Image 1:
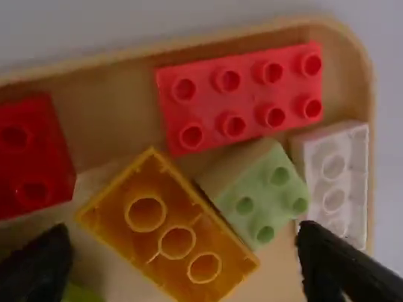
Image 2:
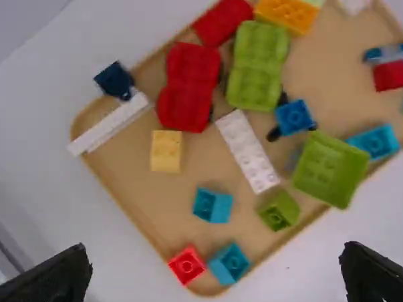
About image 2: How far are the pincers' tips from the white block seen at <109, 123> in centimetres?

approximately 21.6 cm

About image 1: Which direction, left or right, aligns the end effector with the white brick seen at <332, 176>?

right

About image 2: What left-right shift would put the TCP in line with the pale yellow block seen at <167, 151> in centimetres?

left 5.3 cm

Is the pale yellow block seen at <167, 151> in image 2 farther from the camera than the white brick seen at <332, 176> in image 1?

yes

